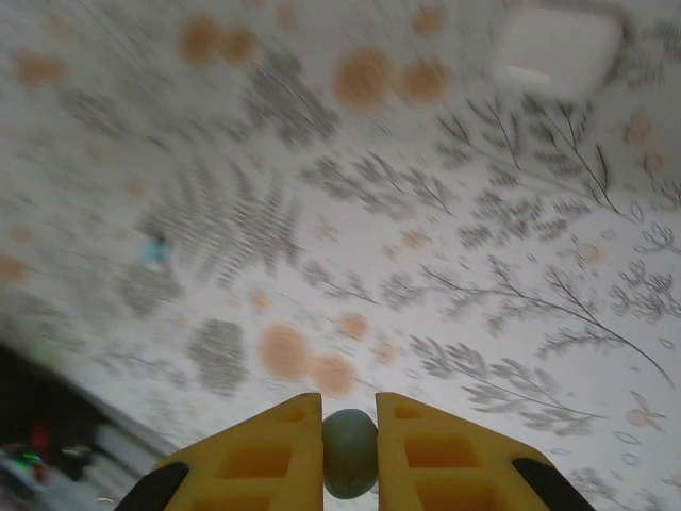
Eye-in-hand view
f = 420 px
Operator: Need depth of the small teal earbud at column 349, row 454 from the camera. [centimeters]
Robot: 8 centimeters
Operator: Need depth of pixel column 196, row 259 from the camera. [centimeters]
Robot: 33 centimeters
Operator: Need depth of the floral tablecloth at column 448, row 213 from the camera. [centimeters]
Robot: 25 centimeters
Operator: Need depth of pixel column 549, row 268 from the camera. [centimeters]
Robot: 23 centimeters
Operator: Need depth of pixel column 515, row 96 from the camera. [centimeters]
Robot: 24 centimeters
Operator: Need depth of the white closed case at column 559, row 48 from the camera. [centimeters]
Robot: 23 centimeters
